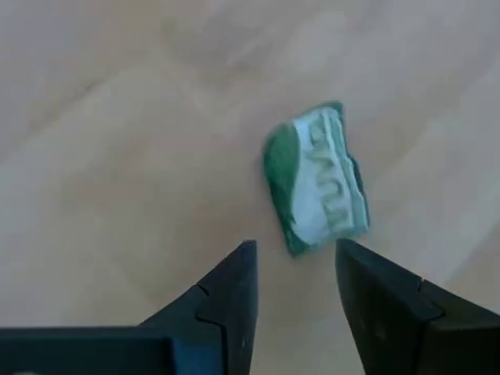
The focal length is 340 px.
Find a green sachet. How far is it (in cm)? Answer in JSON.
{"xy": [313, 175], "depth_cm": 11.2}
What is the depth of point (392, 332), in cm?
6.9
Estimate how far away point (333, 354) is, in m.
0.115
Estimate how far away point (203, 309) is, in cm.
6.3
